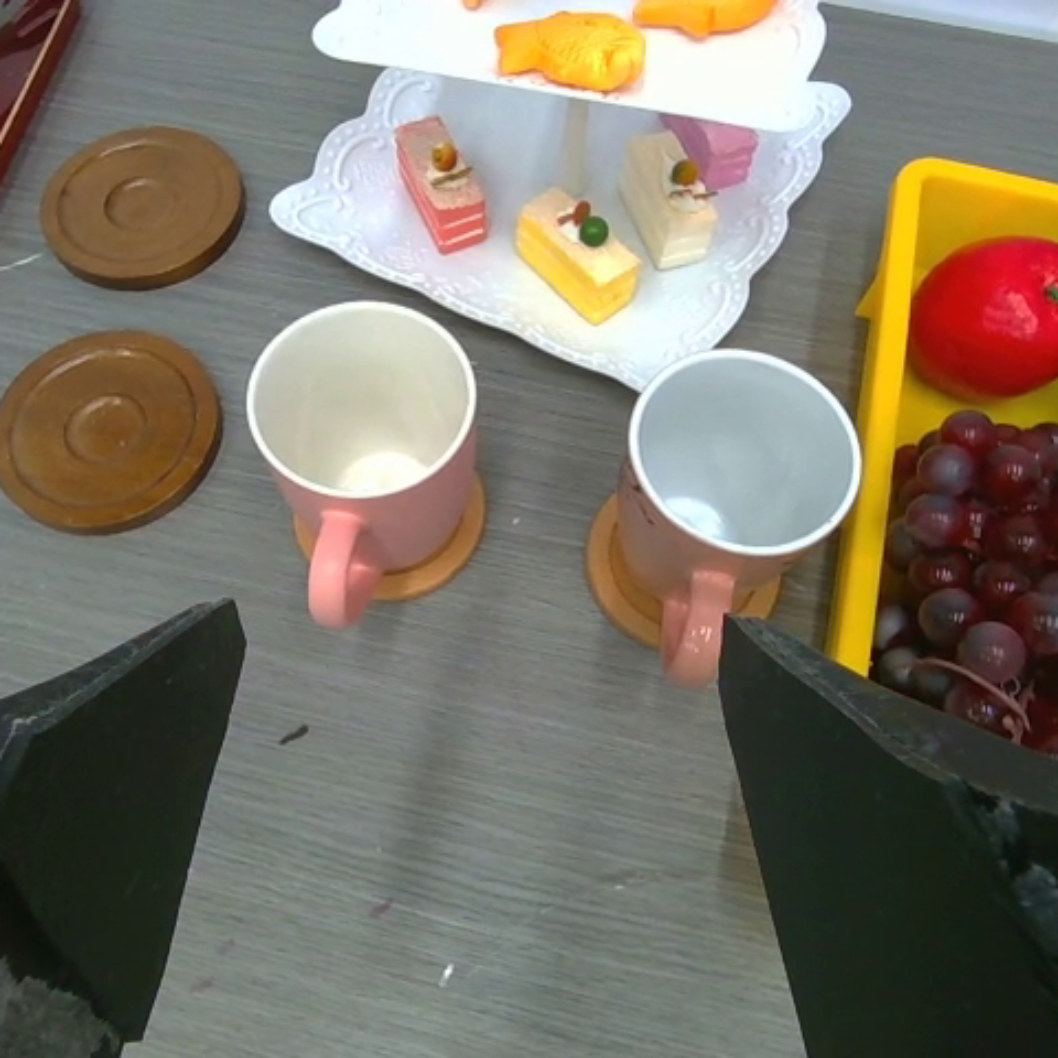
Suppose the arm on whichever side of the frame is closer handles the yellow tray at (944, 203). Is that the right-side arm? Yes
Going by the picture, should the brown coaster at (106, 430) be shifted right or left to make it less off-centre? Right
